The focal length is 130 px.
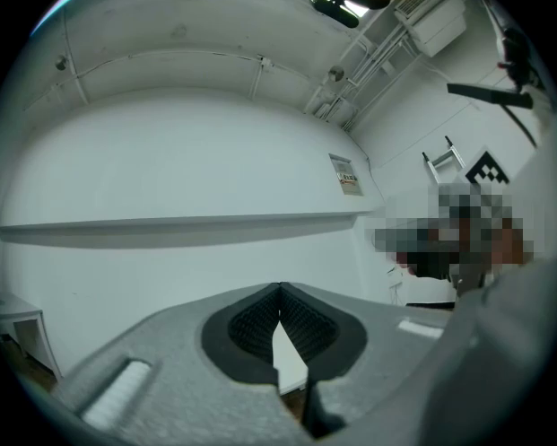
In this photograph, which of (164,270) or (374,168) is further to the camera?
(374,168)

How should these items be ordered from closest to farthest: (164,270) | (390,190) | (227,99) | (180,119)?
(164,270)
(180,119)
(227,99)
(390,190)

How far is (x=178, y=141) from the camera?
2.488 feet

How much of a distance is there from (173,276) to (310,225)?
1.085 metres

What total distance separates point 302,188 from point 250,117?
0.892m

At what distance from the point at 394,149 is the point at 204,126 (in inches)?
88.13

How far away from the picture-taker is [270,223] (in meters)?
1.023

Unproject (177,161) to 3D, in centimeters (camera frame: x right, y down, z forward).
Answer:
(-66.9, -40.6, 72.4)

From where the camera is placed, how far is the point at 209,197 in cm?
74.8

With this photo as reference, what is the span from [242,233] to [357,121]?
2.494 m

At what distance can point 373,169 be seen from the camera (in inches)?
65.81

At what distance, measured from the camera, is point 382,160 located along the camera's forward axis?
153.7 cm

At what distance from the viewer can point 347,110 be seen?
62.81 inches

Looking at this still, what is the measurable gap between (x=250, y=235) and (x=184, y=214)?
0.448 meters

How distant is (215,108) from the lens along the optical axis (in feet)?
3.234

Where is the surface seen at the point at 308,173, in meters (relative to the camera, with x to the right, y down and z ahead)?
(0.262, -0.438, 1.141)

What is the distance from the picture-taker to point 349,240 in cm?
130.5

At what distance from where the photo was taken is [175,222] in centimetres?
70.6

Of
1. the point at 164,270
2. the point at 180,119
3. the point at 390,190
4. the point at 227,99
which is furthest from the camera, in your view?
the point at 390,190

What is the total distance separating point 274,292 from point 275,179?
0.956m

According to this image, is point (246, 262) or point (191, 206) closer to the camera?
point (191, 206)

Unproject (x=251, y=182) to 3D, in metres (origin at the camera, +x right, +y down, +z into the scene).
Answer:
(-0.184, -0.276, 0.891)

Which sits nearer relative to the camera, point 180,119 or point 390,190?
point 180,119
